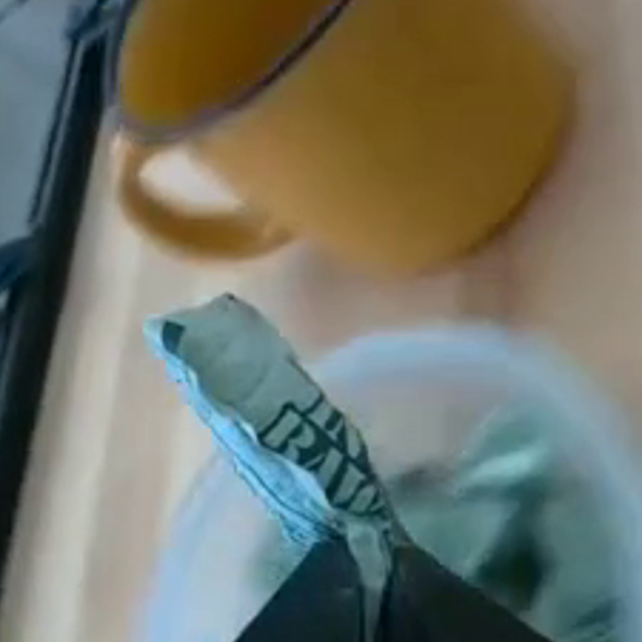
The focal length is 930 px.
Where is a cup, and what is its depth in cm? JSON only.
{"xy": [340, 61], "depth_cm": 21.3}
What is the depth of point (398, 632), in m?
0.089
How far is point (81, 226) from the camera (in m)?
0.452
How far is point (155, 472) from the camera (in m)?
0.343
